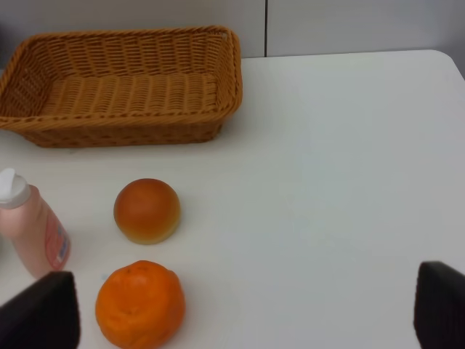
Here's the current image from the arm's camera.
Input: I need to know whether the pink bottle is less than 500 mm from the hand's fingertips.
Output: Yes
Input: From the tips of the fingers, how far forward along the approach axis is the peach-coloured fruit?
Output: 277 mm
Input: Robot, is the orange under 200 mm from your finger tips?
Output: No
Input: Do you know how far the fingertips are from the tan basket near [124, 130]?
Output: 417 mm
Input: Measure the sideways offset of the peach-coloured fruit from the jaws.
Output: Left by 85 mm
